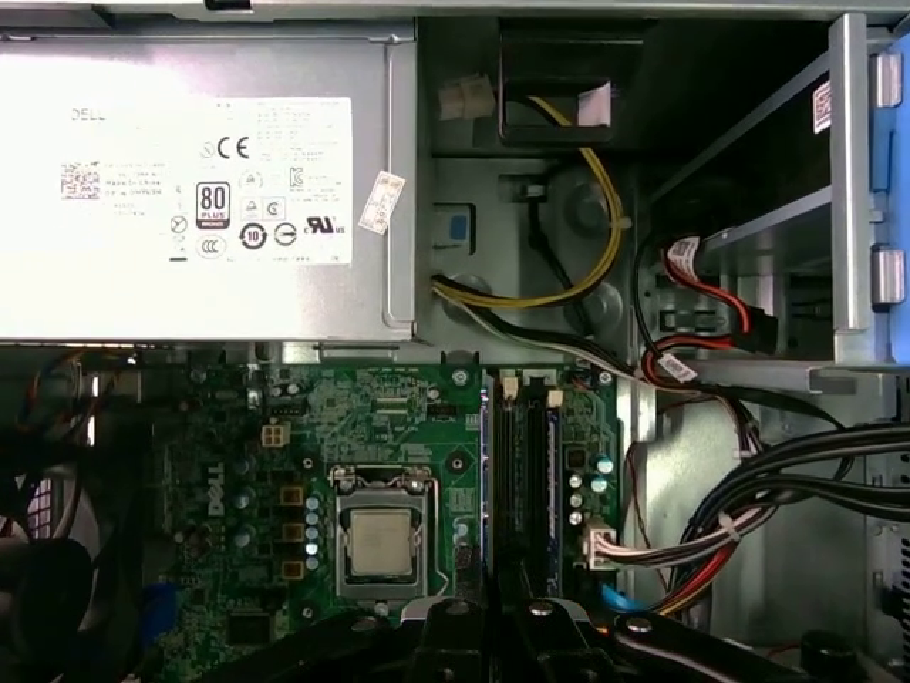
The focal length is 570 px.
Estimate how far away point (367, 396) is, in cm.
28.3
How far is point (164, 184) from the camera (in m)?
0.14
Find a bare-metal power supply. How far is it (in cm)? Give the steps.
Pixel: (201, 187)
Opposite edges: (208, 30), (208, 339)
Size in pixels = 339 − 30 = 309 px
True size ≈ 7.8 cm
Depth = focal length × true size / size in pixels = 570 × 7.8 / 309 = 14.4 cm
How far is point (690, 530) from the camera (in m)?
0.24
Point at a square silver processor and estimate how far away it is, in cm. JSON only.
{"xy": [381, 541], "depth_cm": 27.6}
